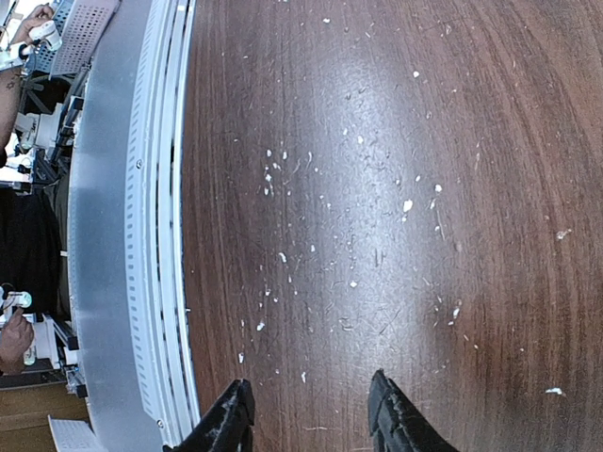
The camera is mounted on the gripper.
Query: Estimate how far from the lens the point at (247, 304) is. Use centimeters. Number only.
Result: 19.3
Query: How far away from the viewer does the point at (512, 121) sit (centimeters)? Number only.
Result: 10.4
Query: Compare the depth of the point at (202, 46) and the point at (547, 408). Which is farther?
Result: point at (202, 46)
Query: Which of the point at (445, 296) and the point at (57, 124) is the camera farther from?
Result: point at (57, 124)
